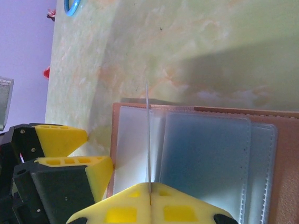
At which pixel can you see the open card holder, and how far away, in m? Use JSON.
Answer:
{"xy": [208, 160], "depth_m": 0.111}

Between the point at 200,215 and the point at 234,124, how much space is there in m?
0.05

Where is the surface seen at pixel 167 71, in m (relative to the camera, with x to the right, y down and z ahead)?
(0.013, -0.029, 0.149)

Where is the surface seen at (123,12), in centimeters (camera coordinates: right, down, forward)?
(-2.7, -10.5, 21.4)

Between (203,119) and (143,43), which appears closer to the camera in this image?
(203,119)

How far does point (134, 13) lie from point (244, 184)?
0.563 ft

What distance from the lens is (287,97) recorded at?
85 millimetres

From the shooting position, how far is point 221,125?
10.6cm

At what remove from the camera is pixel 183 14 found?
5.48 inches

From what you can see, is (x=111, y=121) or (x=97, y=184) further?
(x=111, y=121)

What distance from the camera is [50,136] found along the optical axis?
9.69 inches

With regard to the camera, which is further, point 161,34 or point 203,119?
point 161,34

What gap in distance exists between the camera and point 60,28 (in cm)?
47.7

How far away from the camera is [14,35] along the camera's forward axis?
558 mm

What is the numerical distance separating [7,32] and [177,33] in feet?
1.96

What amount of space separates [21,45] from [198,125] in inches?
24.71

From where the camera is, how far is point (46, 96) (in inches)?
24.34

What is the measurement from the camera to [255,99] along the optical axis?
3.77 inches
